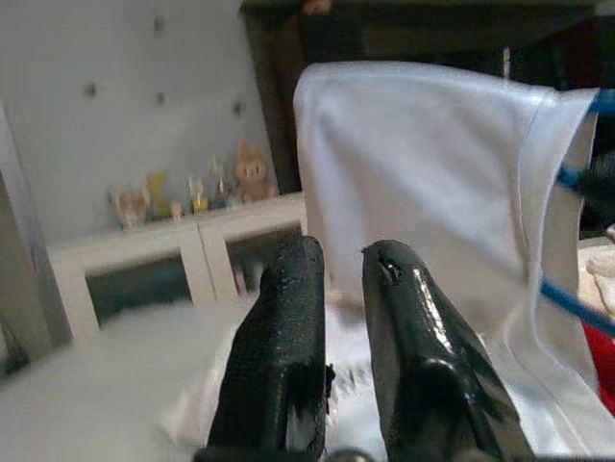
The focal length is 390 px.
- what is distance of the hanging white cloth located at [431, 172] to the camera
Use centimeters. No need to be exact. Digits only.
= 22
